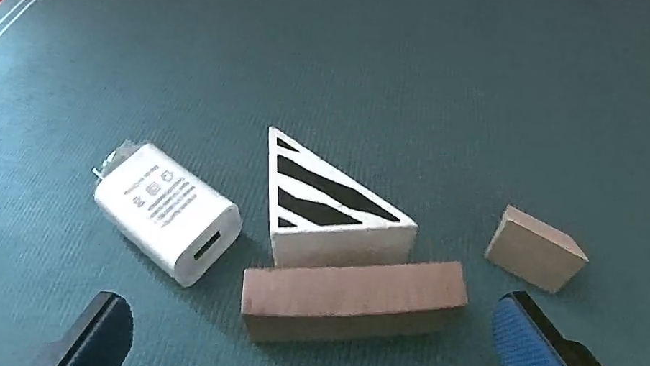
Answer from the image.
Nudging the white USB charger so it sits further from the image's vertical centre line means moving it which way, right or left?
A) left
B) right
A
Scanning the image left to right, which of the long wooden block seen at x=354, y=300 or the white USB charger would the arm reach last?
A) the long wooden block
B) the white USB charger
A
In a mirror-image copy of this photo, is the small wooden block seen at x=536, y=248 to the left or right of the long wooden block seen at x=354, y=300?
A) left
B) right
A
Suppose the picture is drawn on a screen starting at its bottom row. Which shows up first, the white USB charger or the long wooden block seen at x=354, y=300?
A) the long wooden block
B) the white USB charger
A
